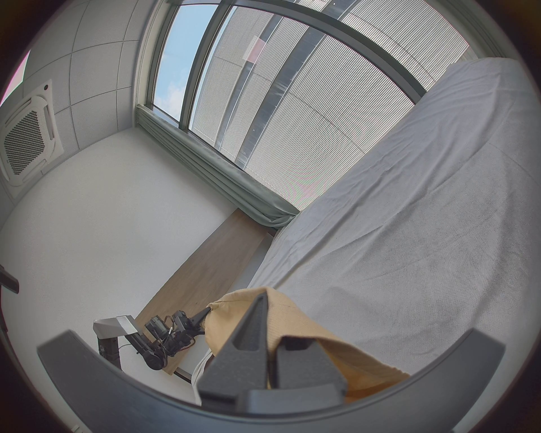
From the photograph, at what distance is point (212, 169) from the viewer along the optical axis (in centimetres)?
133.2

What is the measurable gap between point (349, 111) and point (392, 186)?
28.99 inches

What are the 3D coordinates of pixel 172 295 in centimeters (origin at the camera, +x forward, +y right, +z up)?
(78.9, -66.2, -53.0)

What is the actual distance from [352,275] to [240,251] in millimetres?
1032

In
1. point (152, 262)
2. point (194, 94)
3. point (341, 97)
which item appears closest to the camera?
point (341, 97)

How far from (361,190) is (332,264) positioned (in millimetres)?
354

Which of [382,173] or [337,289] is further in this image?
[382,173]

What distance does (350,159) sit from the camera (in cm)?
94.7

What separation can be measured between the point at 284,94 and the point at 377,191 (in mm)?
933

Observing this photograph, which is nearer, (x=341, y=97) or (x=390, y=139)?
(x=390, y=139)

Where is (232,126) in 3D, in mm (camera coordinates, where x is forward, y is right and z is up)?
(1150, -337, 804)

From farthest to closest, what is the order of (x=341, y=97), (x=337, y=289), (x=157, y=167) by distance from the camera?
1. (x=157, y=167)
2. (x=341, y=97)
3. (x=337, y=289)

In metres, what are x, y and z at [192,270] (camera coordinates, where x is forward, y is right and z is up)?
(0.955, -0.571, -0.394)

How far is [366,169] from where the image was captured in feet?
2.076

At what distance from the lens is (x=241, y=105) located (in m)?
1.012

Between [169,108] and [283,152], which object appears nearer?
[283,152]

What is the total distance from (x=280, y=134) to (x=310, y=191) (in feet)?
1.742

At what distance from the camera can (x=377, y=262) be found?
27.4 cm

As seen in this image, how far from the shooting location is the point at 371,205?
42.4 centimetres

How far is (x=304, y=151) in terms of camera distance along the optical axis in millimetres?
1057

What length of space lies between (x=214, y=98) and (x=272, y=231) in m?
1.417

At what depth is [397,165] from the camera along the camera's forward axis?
399mm

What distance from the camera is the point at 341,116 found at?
812 mm
